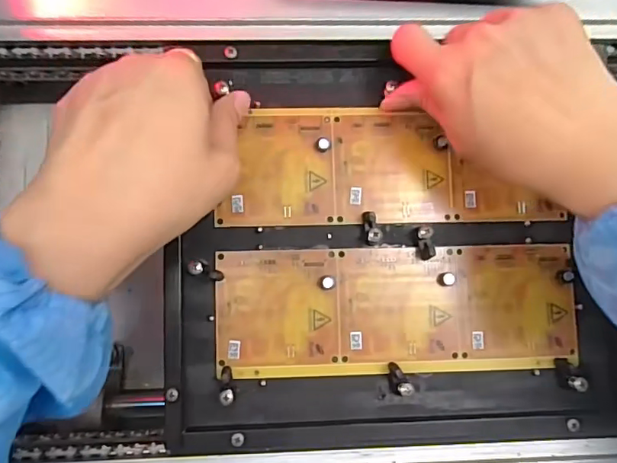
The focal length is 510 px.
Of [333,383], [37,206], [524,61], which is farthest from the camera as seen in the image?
[333,383]

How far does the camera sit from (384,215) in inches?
12.11

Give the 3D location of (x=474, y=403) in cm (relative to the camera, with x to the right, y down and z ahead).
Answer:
(9.9, 10.2, 30.3)

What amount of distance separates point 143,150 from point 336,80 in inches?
5.86

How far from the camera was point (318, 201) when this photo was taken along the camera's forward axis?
0.30 meters

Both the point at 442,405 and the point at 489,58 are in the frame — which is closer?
the point at 489,58

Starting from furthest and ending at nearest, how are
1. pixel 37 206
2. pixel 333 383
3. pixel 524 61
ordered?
pixel 333 383 > pixel 524 61 > pixel 37 206

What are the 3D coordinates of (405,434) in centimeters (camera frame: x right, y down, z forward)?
(5.6, 11.8, 29.5)

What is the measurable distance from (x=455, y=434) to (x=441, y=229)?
121mm

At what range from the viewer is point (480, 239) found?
0.31 metres

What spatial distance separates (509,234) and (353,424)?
0.482 feet

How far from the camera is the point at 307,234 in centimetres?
30.3

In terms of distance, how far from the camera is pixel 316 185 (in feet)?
1.00

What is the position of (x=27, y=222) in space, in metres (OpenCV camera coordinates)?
(-0.109, -0.003, 0.193)

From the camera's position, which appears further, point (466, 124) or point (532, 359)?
point (532, 359)

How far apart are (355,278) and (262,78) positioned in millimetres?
134

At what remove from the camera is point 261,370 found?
0.29 m

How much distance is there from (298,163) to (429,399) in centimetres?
16.0

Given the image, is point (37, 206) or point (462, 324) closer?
point (37, 206)

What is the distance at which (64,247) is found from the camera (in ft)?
0.63

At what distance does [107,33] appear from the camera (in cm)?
30.1

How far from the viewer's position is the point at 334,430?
29.1 centimetres

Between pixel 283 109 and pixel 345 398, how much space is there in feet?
0.58
